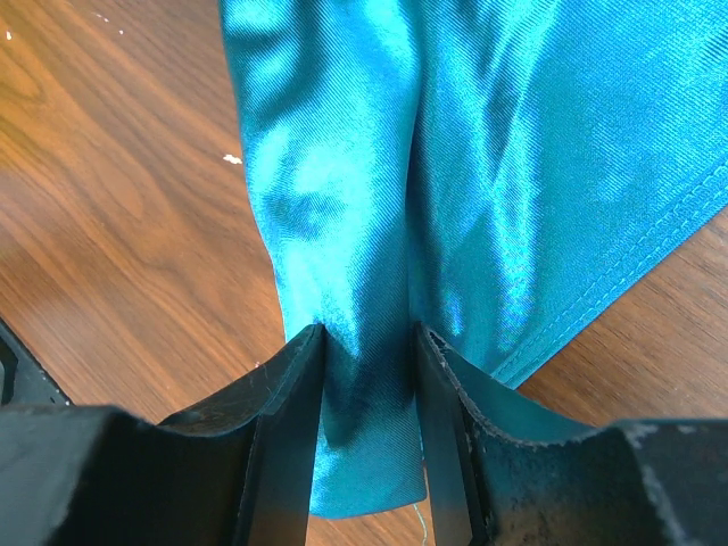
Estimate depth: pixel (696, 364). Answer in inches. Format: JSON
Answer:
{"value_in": 4.6}
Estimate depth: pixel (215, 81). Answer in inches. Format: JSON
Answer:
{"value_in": 6.5}
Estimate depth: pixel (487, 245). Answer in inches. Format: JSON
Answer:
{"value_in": 5.1}
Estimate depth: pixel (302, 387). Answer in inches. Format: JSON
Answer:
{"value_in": 4.0}
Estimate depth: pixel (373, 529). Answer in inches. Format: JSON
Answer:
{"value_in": 7.6}
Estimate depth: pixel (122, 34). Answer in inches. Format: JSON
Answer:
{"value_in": 7.1}
